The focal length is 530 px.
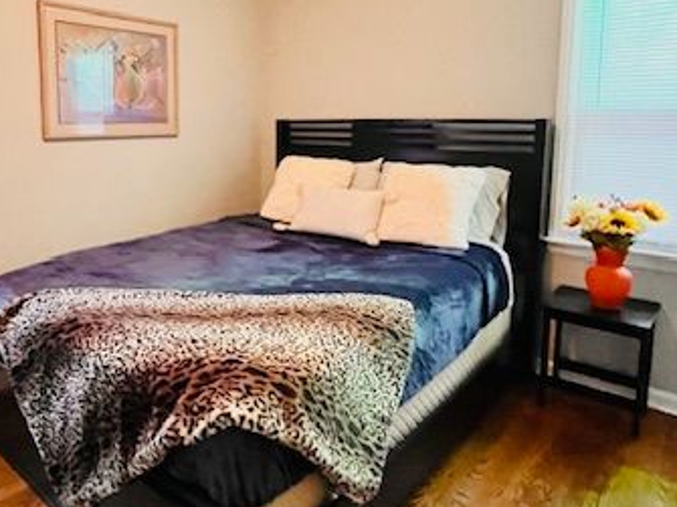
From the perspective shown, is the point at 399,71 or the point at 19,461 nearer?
the point at 19,461

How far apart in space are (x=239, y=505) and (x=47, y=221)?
1974 mm

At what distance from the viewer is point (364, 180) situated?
10.1 feet

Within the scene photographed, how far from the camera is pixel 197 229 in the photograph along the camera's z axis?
297cm

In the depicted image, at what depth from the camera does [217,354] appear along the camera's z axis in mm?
1395

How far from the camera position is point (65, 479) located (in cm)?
150

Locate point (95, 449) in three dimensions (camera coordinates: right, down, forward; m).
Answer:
(-0.67, 0.53, 1.45)

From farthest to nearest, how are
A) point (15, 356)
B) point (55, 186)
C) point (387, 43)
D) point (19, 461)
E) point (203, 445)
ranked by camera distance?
point (387, 43), point (55, 186), point (19, 461), point (15, 356), point (203, 445)

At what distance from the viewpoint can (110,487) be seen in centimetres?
138

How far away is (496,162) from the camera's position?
3.03 meters

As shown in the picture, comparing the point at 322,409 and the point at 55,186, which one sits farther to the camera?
the point at 55,186

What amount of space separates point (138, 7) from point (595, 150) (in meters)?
2.53

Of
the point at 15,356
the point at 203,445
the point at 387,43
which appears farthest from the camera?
the point at 387,43

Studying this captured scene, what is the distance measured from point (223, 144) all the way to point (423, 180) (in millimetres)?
1484

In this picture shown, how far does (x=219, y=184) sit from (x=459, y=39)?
1.76 m

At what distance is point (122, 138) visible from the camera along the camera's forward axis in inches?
112

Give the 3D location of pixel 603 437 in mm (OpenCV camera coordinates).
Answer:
(1063, 742, 2680)

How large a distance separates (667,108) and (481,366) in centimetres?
143

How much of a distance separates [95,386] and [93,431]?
0.40ft

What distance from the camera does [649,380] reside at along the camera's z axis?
9.55ft

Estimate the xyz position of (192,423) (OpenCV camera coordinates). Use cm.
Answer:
(-34, 38, 123)

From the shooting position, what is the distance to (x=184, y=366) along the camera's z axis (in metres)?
1.36

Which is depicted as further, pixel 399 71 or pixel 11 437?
pixel 399 71
